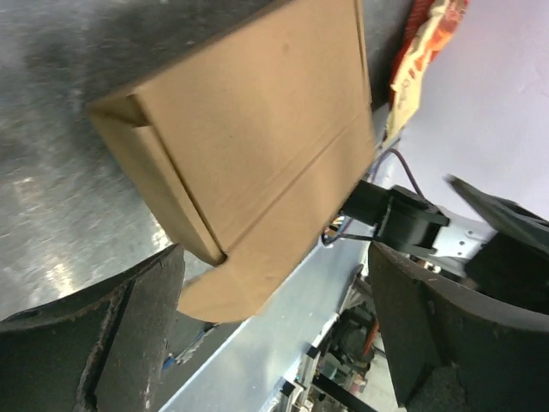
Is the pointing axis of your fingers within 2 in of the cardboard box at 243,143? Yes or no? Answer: Yes
